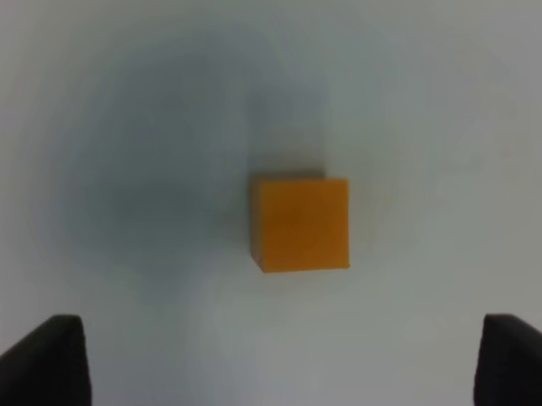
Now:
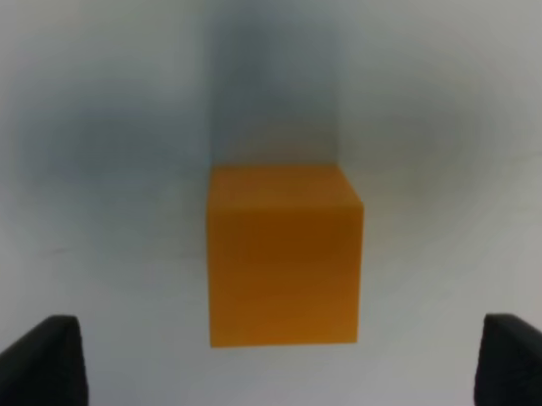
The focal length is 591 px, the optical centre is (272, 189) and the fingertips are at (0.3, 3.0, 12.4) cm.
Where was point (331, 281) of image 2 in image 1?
[329, 225]
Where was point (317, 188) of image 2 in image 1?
[316, 177]
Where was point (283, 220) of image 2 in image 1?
[300, 188]
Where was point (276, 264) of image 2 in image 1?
[296, 217]
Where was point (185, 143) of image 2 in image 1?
[232, 163]
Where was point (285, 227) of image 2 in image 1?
[301, 192]
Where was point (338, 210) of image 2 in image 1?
[333, 183]
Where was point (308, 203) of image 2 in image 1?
[314, 179]
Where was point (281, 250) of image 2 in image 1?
[299, 208]
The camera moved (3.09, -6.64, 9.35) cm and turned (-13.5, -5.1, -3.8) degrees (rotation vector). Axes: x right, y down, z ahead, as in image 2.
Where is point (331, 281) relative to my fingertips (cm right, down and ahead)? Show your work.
Same point in image 1: (329, 225)
Lens distortion: small
Without the rotation = (329, 225) rotated by (13.5, 5.1, 3.8) degrees = (386, 90)
Shift in y = 90 - 281 = -191 px
Pixels from centre = 90 - 189 = -99 px
Depth = (focal length * move down - pixels from centre * move ahead) / shift = (591 * (-6.64) - (-99) * 9.35) / (-191) = (-3924.24 - (-925.65)) / (-191) = -2998.59 / (-191) = 15.7 cm
Right of the camera = (x - centre x) * depth / focal length = (331 - 272) * 15.7 / 591 = 1.6 cm
Down from the camera = (y - centre y) * depth / focal length = (281 - 189) * 15.7 / 591 = 2.4 cm
Offset = (right, down, depth) - fingertips = (1.6, 2.4, 15.7) - (0.3, 3.0, 12.4) = (1.3, -0.6, 3.3) cm
Would closing now pinch that exact spot? no
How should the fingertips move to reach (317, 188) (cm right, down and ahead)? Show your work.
Same point in image 1: (316, 177)
Lens distortion: small
Without the rotation = (316, 177) rotated by (13.5, 5.1, 3.8) degrees = (377, 38)
Shift in y = 38 - 188 = -150 px
Pixels from centre = 38 - 189 = -151 px
Depth = (focal length * move down - pixels from centre * move ahead) / shift = (591 * (-6.64) - (-151) * 9.35) / (-150) = (-3924.24 - (-1411.85)) / (-150) = -2512.39 / (-150) = 16.7 cm
Right of the camera = (x - centre x) * depth / focal length = (317 - 272) * 16.7 / 591 = 1.3 cm
Down from the camera = (y - centre y) * depth / focal length = (188 - 189) * 16.7 / 591 = 0.0 cm
Offset = (right, down, depth) - fingertips = (1.3, 0.0, 16.7) - (0.3, 3.0, 12.4) = (1.0, -3.0, 4.3) cm
Would closing now pinch that exact spot? no
